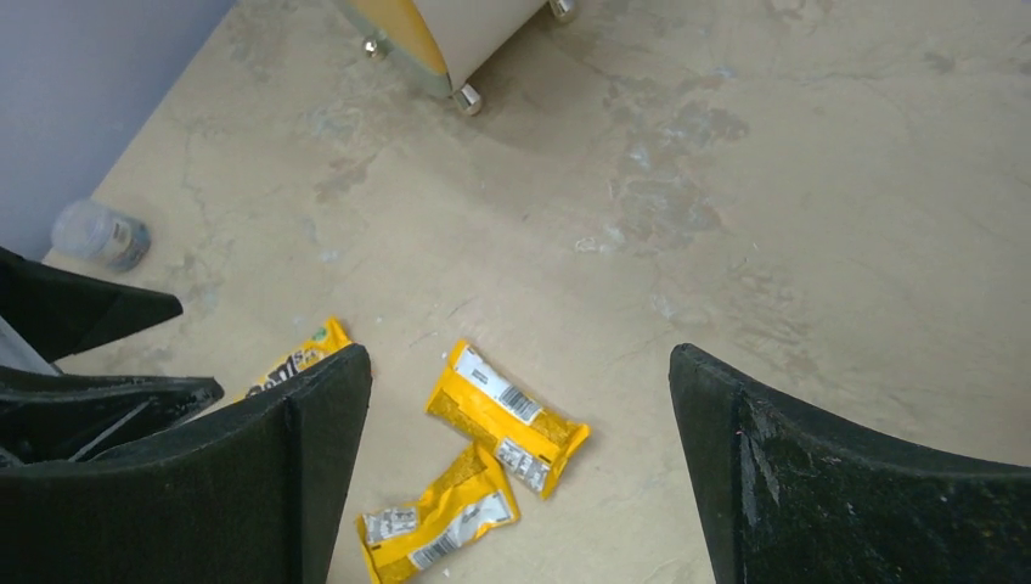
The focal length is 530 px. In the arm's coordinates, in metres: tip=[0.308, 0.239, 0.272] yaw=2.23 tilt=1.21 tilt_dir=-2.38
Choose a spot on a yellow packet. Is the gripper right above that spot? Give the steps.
Yellow packet: pixel (410, 534)
Going straight down, the gripper lands at: (614, 424)
Offset right in the image ≈ -0.146 m
Offset up in the image ≈ -0.077 m
Image right, in the arm's axes = (cos(yaw), sin(yaw)) = (cos(2.23), sin(2.23)) = (-0.612, 0.790)
Image up, in the arm's axes = (-sin(yaw), cos(yaw)) = (-0.790, -0.612)
Move = offset right · image right + offset up · image up = -0.146 · (-0.612, 0.790) + (-0.077) · (-0.790, -0.612) = (0.150, -0.068) m
Target = tip + move = (0.308, 0.239) + (0.150, -0.068) = (0.458, 0.171) m
Length of the move = √(0.150² + (-0.068)²) = 0.165 m
Lined up (within 0.02 m)? 0.165 ≥ 0.02, so no
